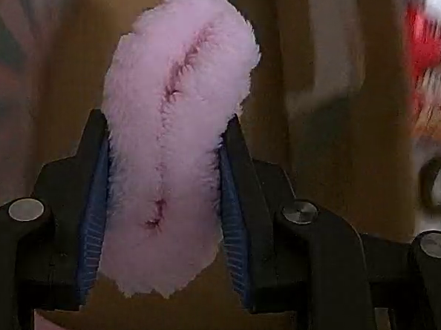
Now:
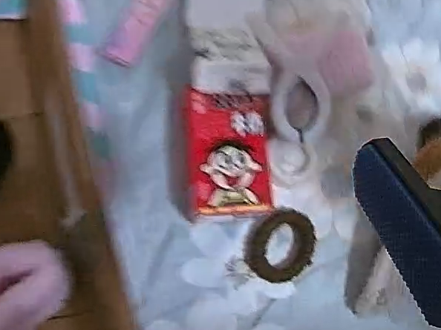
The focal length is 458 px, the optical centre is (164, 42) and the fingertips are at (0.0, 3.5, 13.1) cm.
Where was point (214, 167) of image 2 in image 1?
[426, 87]
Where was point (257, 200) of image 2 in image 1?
out of view
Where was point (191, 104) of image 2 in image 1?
[413, 24]
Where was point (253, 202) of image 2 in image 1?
out of view
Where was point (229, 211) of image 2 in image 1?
[428, 133]
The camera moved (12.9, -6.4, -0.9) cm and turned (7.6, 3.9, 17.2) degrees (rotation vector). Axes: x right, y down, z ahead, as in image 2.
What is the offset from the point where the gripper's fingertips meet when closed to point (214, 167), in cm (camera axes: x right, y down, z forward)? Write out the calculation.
Match in image 1: (426, 87)
Lens distortion: too large to triangulate
Estimated depth ≈ 28.4 cm
Right of the camera ≈ 3.2 cm
Down from the camera ≈ 8.0 cm
Offset = (right, down, depth) - fingertips = (3.2, 8.0, 28.4) - (0.0, 3.5, 13.1) = (3.2, 4.5, 15.3) cm
Would the fingertips close on that exact spot? no
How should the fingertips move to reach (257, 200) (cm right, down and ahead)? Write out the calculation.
Match in image 1: out of view, so can't triangulate
Estimated depth ≈ 27.6 cm
Right of the camera ≈ 6.0 cm
Down from the camera ≈ 10.1 cm
Offset = (right, down, depth) - fingertips = (6.0, 10.1, 27.6) - (0.0, 3.5, 13.1) = (6.0, 6.6, 14.5) cm
Would the fingertips close on that exact spot? no
